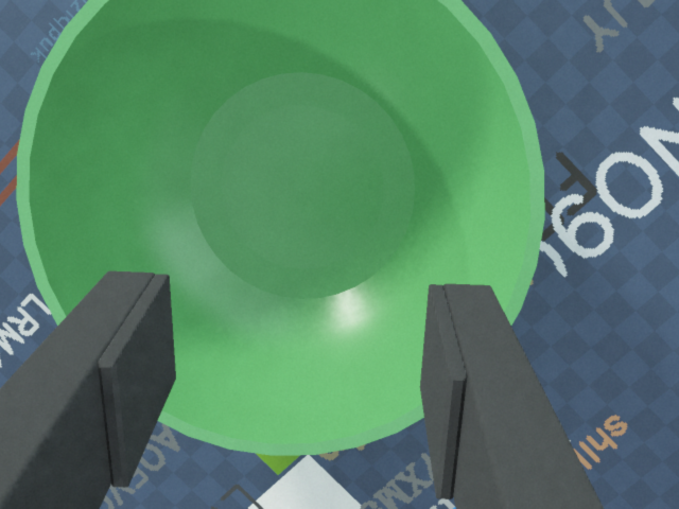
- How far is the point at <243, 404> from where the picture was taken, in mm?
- 179 millimetres
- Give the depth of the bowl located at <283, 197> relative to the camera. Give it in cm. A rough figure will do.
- 20 centimetres
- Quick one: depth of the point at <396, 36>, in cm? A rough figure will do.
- 17 centimetres
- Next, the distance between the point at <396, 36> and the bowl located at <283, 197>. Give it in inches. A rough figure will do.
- 2 inches
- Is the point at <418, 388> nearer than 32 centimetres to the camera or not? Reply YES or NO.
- YES
